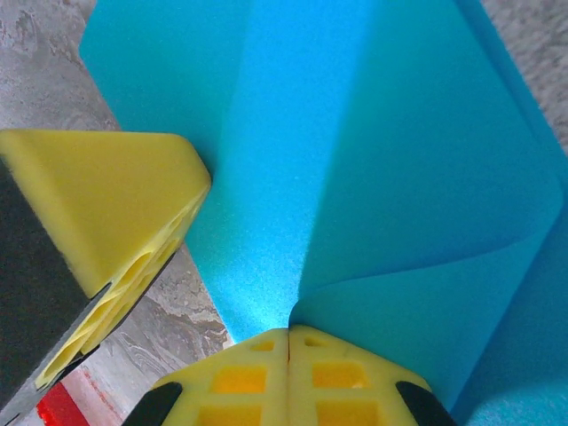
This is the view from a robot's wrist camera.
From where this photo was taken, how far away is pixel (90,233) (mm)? Looks like 63 mm.
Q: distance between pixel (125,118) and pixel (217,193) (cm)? ~4.6 cm
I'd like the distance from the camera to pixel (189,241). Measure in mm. 112 mm, roughly.
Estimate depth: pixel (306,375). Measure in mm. I'd estimate 66 mm.
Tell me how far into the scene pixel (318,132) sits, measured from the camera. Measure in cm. That's 6.9 cm.
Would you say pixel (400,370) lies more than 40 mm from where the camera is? Yes
